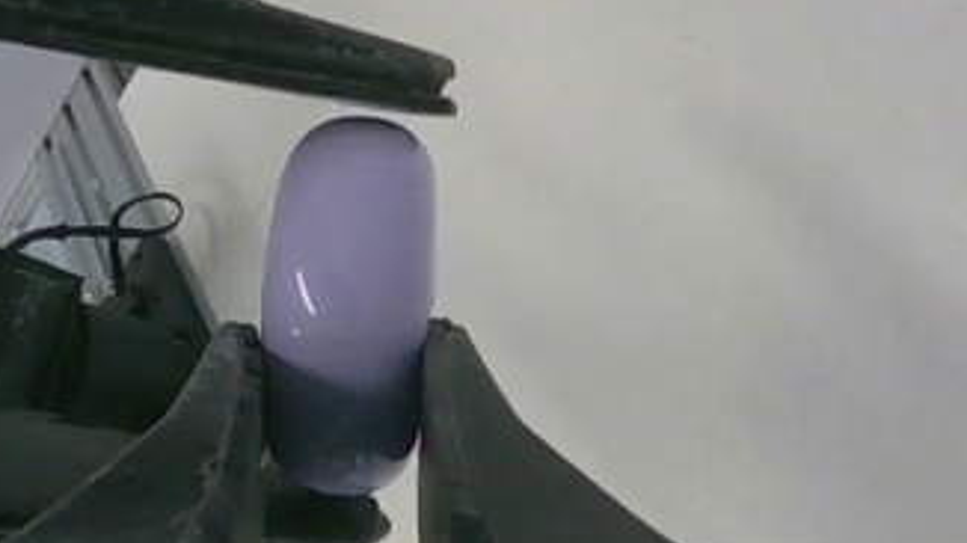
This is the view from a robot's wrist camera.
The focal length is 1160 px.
Determine whether the lavender earbud near (351,218) is wider than 2 in.
No.

